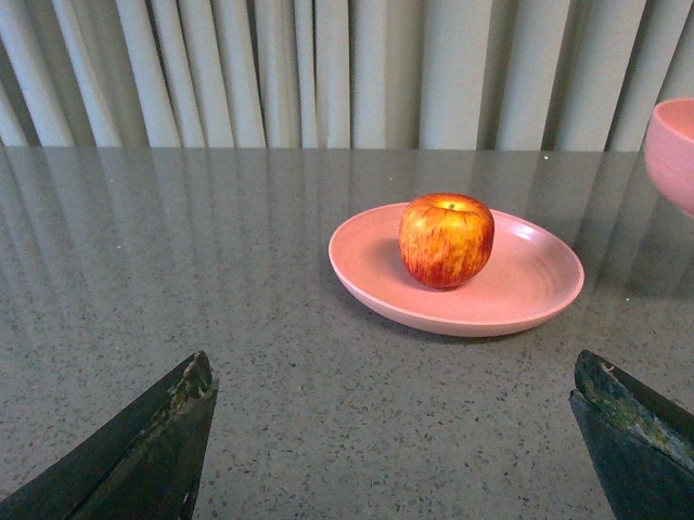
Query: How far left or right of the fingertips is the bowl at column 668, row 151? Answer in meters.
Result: 0.189 meters to the right
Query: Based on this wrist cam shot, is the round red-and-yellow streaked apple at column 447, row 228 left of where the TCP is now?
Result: no
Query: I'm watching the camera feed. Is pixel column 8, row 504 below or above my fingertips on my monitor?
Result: below
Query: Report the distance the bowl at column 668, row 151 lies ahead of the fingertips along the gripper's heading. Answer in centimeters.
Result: 18.6 centimeters
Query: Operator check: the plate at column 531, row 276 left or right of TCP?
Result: right
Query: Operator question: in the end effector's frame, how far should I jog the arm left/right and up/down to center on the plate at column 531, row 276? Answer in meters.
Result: 0.139 meters to the right and 0.110 meters down
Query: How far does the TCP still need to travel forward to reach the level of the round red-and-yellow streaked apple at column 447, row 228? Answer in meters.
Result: 0.189 meters
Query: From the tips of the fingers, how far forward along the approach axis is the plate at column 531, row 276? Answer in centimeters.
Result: 21.6 centimeters
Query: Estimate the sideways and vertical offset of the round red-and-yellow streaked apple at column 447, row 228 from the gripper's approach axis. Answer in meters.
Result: 0.059 meters to the right and 0.055 meters down
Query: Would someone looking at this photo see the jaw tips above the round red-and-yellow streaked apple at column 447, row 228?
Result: no
